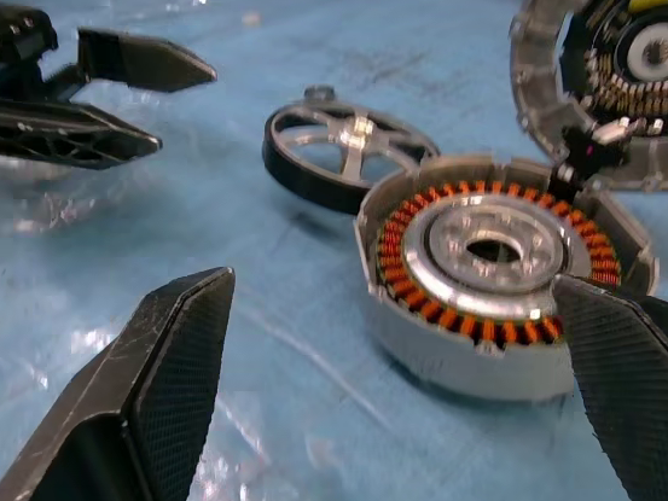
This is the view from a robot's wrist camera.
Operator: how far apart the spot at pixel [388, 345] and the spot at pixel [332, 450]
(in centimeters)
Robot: 3.6 cm
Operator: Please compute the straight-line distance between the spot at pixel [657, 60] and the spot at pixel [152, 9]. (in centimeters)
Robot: 54.5 cm
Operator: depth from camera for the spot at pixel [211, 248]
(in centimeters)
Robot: 21.3 cm
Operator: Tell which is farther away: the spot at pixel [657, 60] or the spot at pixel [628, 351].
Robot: the spot at pixel [657, 60]
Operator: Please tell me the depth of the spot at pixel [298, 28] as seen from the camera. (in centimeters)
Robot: 42.9 cm
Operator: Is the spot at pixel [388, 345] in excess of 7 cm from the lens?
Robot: yes
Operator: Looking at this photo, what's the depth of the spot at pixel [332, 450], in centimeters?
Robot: 14.5 cm
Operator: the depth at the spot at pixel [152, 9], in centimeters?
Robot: 53.7 cm
